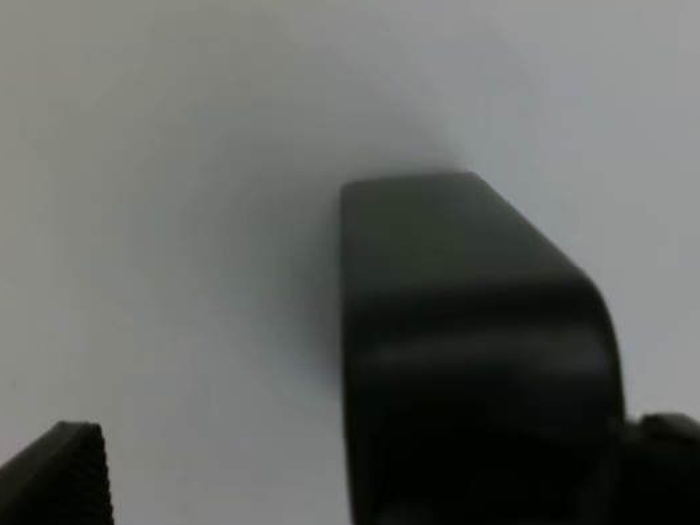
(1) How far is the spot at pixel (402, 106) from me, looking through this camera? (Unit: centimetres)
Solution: The spot at pixel (402, 106) sits about 20.4cm away.
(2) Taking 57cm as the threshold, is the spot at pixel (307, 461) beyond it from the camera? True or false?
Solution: false
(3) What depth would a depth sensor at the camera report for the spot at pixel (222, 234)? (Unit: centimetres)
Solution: 22.0cm.
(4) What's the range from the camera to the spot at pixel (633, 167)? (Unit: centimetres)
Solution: The depth is 20.6cm.
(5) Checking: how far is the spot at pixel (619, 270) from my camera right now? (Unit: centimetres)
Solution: That's 21.6cm.
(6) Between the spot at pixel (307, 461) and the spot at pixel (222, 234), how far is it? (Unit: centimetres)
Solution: 7.4cm
